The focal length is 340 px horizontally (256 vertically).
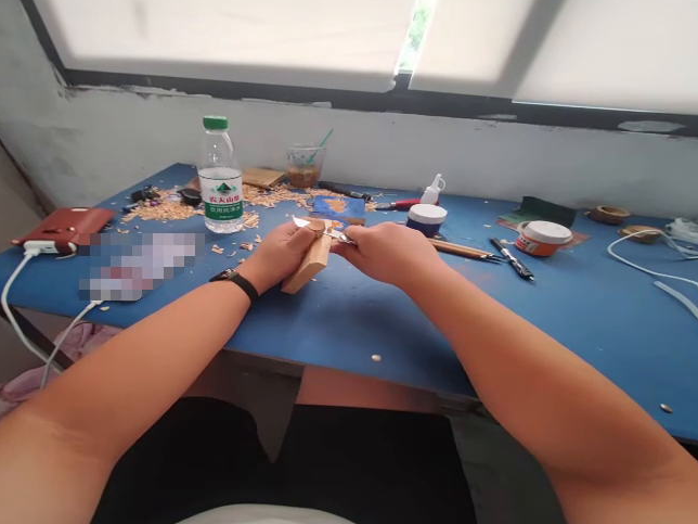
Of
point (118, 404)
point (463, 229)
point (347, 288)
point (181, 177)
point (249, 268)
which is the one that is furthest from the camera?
point (181, 177)

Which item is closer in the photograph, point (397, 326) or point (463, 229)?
point (397, 326)

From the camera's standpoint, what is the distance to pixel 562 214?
0.734 m

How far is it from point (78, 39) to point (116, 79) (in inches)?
4.21

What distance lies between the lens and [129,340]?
273 mm

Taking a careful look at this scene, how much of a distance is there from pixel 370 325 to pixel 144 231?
0.433 m

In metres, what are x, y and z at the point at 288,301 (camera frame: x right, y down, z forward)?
(-0.079, 0.067, 0.422)

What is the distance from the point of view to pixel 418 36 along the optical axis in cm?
63.0

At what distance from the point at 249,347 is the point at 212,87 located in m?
0.756

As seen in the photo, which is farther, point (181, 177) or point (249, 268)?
point (181, 177)

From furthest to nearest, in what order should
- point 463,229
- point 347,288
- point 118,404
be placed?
1. point 463,229
2. point 347,288
3. point 118,404

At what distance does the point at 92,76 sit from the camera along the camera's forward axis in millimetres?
731

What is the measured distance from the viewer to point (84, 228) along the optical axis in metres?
0.474

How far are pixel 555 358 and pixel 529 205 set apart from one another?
0.578 m

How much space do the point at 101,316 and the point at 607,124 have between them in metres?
0.965

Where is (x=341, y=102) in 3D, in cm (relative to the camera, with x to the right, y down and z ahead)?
(-1.9, -44.2, 70.4)

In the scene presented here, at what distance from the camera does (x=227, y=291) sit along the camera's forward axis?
347 mm

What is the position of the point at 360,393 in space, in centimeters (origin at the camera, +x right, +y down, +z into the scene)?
(1.3, 23.7, 46.5)

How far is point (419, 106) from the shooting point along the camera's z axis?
2.303 feet

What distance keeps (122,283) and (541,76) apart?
2.761 ft

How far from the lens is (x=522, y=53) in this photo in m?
0.637

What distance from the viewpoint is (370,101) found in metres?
0.701

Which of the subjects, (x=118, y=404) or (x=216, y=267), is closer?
(x=118, y=404)
